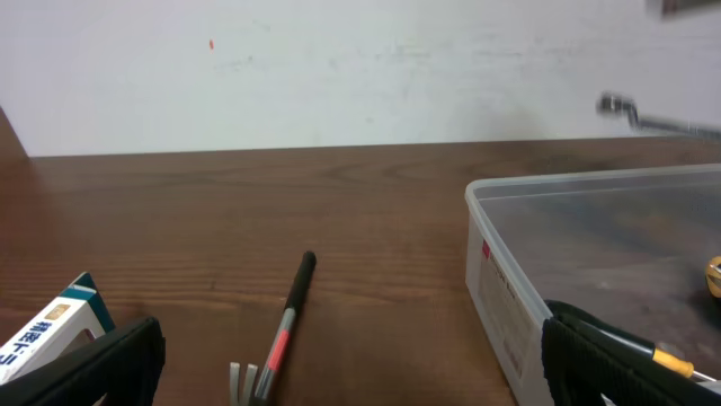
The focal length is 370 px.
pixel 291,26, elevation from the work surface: 18.9 centimeters
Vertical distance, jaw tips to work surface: 16.8 centimeters
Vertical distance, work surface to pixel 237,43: 16.9 centimeters
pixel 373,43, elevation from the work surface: 16.2 centimeters
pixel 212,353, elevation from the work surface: 0.0 centimeters
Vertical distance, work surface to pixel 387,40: 16.6 centimeters
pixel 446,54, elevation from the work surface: 14.4 centimeters
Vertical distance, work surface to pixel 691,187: 8.1 centimeters
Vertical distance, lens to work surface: 24.7 centimeters
